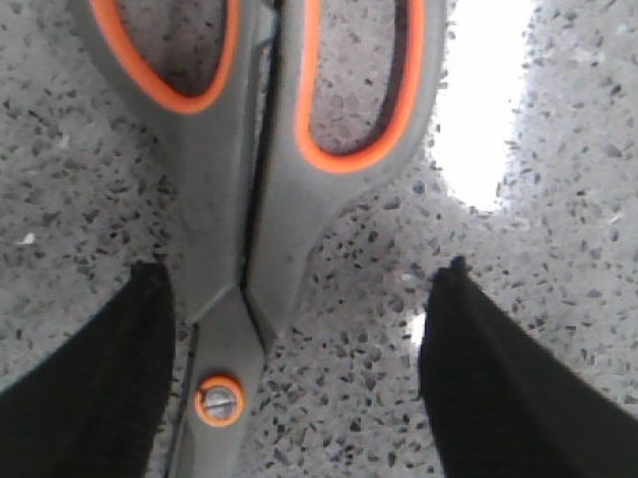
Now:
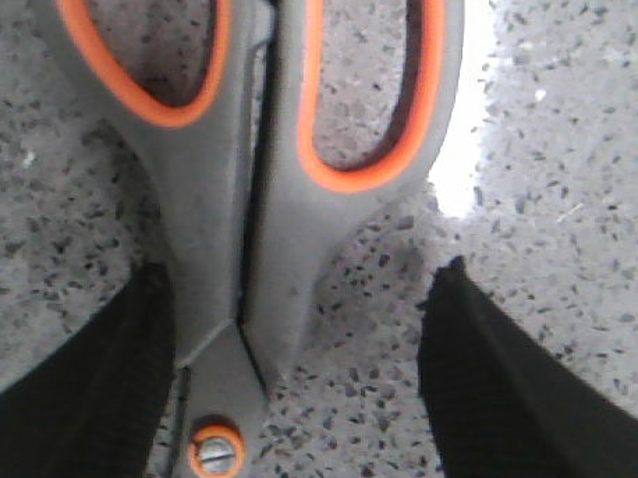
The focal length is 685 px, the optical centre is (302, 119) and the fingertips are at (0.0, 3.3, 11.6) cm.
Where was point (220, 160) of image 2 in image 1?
[228, 143]
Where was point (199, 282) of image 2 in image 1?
[208, 249]
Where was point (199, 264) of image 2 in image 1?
[208, 232]
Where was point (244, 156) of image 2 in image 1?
[249, 141]
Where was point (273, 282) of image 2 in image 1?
[272, 251]
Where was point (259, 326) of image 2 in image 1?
[259, 290]
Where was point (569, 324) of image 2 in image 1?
[540, 297]
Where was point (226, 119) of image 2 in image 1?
[233, 106]
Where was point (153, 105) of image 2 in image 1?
[172, 94]
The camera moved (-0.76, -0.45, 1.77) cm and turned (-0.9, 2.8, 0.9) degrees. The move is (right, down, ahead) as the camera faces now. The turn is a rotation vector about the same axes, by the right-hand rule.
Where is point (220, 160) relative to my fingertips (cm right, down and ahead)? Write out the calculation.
In image 1: (228, 143)
Lens distortion: small
Without the rotation = (228, 143) rotated by (0.9, -2.8, -0.9) degrees = (194, 134)
Disparity in x = 194 - 220 = -26 px
Pixels from centre = 194 - 302 = -108 px
Depth = (focal length * move right - pixels from centre * move ahead) / disparity = (685 * (-0.76) - (-108) * 1.77) / (-26) = (-520.6 - (-191.16)) / (-26) = -329.44 / (-26) = 12.7 cm
Right of the camera = (x - centre x) * depth / focal length = (220 - 302) * 12.7 / 685 = -1.5 cm
Down from the camera = (y - centre y) * depth / focal length = (160 - 119) * 12.7 / 685 = 0.8 cm
Offset = (right, down, depth) - fingertips = (-1.5, 0.8, 12.7) - (0.0, 3.3, 11.6) = (-1.5, -2.5, 1.1) cm
Would the fingertips close on that exact spot? no
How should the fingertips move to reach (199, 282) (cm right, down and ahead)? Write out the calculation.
In image 1: (208, 249)
Lens distortion: small
Without the rotation = (208, 249) rotated by (0.9, -2.8, -0.9) degrees = (176, 241)
Disparity in y = 241 - 282 = -41 px
Pixels from centre = 241 - 119 = 122 px
Depth = (focal length * move down - pixels from centre * move ahead) / disparity = (685 * (-0.45) - 122 * 1.77) / (-41) = (-308.25 - 215.94) / (-41) = -524.19 / (-41) = 12.8 cm
Right of the camera = (x - centre x) * depth / focal length = (199 - 302) * 12.8 / 685 = -1.9 cm
Down from the camera = (y - centre y) * depth / focal length = (282 - 119) * 12.8 / 685 = 3.0 cm
Offset = (right, down, depth) - fingertips = (-1.9, 3.0, 12.8) - (0.0, 3.3, 11.6) = (-1.9, -0.3, 1.2) cm
Would the fingertips close on that exact spot? maybe
